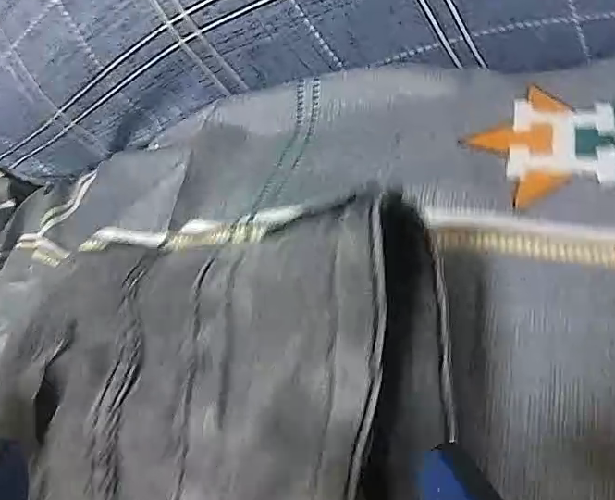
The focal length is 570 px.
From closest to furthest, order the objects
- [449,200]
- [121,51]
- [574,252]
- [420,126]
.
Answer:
[574,252] → [449,200] → [420,126] → [121,51]

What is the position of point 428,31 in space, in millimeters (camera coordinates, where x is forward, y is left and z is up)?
(323, -76, 132)

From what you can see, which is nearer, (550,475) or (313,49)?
(550,475)

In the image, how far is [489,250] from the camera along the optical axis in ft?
0.769

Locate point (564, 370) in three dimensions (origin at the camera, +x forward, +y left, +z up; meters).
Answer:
(0.188, -0.094, -0.041)

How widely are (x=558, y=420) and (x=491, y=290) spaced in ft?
0.198

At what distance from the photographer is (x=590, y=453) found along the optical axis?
0.167 metres

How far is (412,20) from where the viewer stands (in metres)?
0.320

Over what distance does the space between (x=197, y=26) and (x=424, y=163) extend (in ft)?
0.581

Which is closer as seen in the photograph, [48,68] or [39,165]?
[48,68]

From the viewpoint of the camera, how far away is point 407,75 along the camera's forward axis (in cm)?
34.3

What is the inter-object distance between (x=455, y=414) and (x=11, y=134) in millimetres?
452

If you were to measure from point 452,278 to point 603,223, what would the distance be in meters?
0.073

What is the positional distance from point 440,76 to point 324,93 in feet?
0.247

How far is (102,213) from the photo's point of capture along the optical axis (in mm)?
413

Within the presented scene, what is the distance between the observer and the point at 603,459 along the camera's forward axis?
6.47 inches

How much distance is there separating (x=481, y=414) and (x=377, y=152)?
16.1cm

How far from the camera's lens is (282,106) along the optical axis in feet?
1.196

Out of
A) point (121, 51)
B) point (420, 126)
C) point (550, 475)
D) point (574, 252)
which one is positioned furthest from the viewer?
point (121, 51)

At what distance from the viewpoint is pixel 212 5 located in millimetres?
338

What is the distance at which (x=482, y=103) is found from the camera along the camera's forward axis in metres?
0.312

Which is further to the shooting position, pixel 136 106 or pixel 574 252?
pixel 136 106

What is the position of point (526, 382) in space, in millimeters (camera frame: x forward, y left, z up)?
(192, -80, -46)
